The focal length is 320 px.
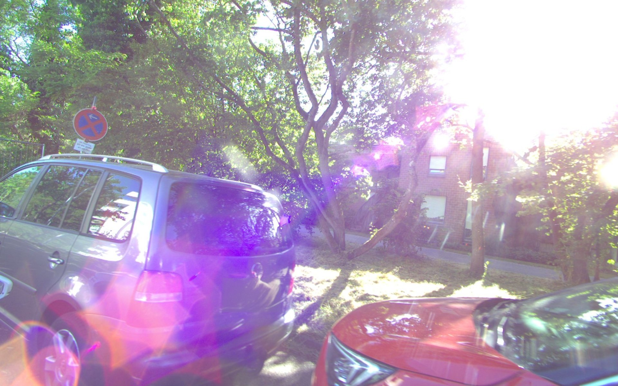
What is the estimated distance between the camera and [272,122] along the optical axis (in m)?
8.37

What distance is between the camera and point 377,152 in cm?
2258

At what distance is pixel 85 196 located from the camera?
7.22 feet

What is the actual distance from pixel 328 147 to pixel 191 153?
318cm

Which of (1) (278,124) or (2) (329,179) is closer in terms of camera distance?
(2) (329,179)

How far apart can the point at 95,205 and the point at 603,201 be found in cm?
937

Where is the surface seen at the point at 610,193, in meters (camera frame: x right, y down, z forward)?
(6.32, -0.17, 6.69)

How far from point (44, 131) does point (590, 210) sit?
58.6 feet

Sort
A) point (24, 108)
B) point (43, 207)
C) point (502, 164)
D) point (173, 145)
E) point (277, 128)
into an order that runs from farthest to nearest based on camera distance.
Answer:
point (502, 164) > point (24, 108) > point (277, 128) > point (173, 145) > point (43, 207)

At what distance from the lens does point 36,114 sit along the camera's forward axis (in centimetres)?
1233

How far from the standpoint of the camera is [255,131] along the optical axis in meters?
7.61

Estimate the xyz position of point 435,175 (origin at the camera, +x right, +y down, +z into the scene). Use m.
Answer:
(7.36, -1.48, 18.70)

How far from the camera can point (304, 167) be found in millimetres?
7886

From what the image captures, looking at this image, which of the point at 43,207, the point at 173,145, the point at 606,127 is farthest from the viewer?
the point at 173,145

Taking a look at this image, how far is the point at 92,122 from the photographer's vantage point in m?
6.19

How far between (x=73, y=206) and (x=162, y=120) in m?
6.05

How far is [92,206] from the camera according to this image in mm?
2108

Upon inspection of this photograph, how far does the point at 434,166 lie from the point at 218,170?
14664mm

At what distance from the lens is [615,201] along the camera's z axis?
7.90 m

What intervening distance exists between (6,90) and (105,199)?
15731 millimetres

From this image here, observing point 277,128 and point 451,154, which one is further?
point 451,154

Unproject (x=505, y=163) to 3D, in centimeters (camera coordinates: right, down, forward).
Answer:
(1034, -195, 1682)
